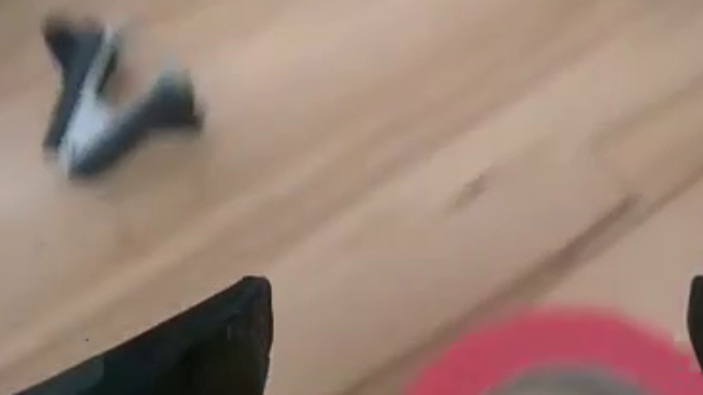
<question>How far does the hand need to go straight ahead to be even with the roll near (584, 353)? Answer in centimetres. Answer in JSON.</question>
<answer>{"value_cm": 8.3}</answer>
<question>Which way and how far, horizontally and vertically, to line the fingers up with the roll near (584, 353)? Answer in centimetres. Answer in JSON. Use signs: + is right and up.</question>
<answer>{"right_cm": 4.1, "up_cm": -6.4}</answer>
